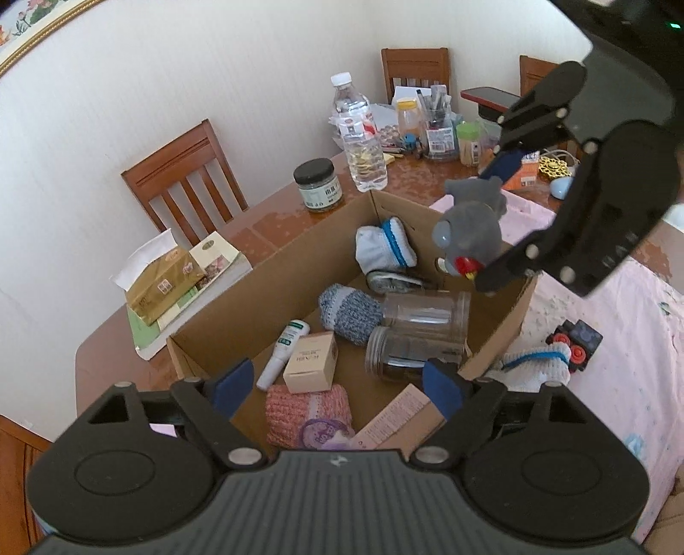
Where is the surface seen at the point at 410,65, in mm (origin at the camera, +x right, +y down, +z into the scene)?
(321, -987, 1140)

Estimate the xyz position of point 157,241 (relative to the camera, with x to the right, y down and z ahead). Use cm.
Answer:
(-29.1, -7.4, 44.9)

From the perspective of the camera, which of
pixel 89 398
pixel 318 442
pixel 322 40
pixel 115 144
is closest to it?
pixel 318 442

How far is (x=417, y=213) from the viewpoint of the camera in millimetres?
325

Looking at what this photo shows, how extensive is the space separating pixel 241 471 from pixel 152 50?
130.1 centimetres

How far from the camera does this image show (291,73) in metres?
1.110

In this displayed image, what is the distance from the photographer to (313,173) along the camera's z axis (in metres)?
0.500

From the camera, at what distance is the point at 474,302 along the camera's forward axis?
13.11 inches

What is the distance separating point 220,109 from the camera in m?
1.031

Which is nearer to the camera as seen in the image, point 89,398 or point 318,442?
point 318,442

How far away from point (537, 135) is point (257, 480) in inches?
8.49

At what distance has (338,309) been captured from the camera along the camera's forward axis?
339mm

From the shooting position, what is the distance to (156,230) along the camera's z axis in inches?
43.33

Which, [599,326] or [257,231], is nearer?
[599,326]

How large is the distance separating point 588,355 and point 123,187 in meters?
1.339

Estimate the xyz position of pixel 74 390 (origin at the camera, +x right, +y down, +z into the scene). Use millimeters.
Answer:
(-1298, 510, 1099)

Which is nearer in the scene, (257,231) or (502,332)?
(502,332)

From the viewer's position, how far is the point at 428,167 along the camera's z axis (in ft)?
1.870

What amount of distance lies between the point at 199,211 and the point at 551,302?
3.891ft

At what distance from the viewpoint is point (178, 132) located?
98.3 cm

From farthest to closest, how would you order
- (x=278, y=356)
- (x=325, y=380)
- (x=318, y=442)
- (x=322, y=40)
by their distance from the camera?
1. (x=322, y=40)
2. (x=278, y=356)
3. (x=325, y=380)
4. (x=318, y=442)

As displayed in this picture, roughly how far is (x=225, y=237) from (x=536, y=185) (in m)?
0.585

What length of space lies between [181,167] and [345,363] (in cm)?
104.3
